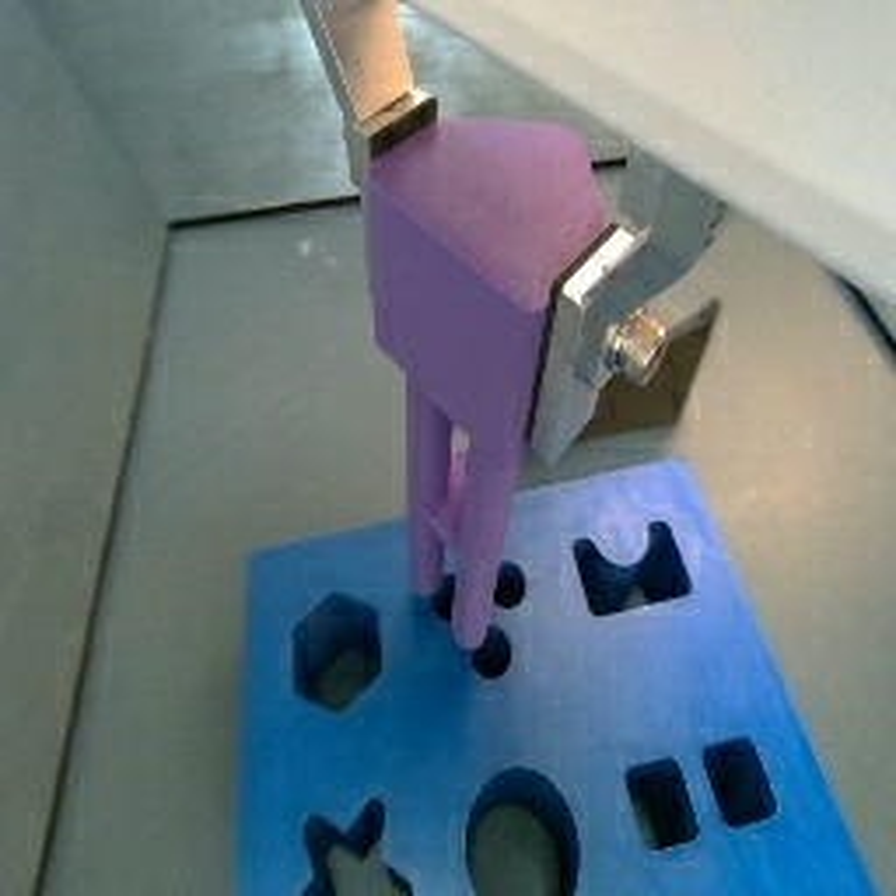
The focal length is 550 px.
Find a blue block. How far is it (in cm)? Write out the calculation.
Location: (659, 743)
Endpoints: (246, 679), (778, 679)
Apparent size = 778 - 246 = 532 px
Real size ≈ 22.8 cm
Distance from the camera = focal length · real size / apparent size = 550 · 22.8 / 532 = 23.6 cm
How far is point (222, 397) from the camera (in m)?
0.38
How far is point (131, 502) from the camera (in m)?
0.34
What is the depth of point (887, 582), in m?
0.30
